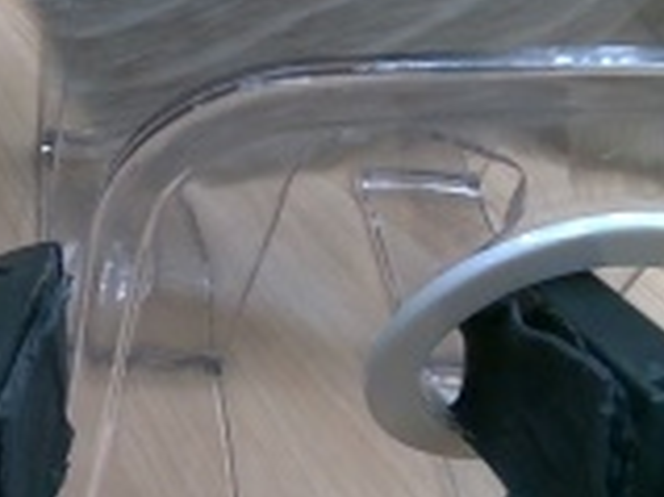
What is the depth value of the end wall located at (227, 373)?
approx. 0.230 m

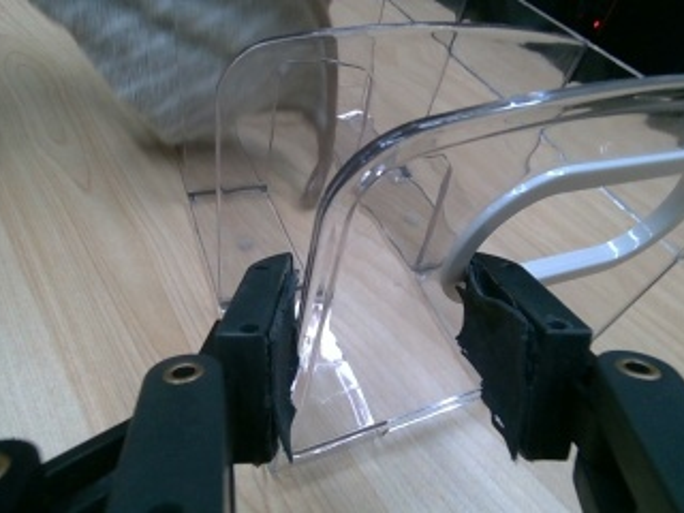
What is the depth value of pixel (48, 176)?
approx. 0.257 m

